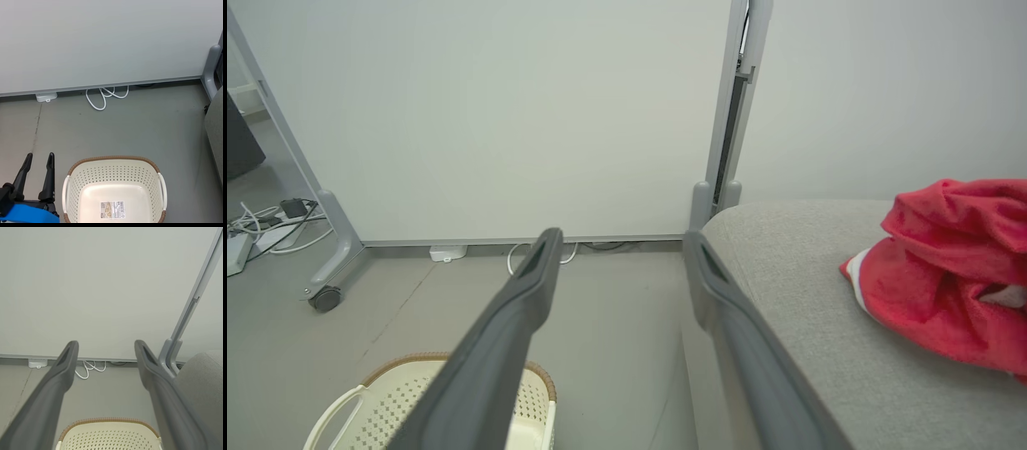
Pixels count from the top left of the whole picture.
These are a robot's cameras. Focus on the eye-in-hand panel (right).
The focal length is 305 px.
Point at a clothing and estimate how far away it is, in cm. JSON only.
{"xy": [946, 274], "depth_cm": 21.8}
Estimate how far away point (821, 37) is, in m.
0.576
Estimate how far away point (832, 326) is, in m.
0.266
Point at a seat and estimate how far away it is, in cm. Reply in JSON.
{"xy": [789, 301], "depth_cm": 30.1}
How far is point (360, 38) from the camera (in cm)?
56.0
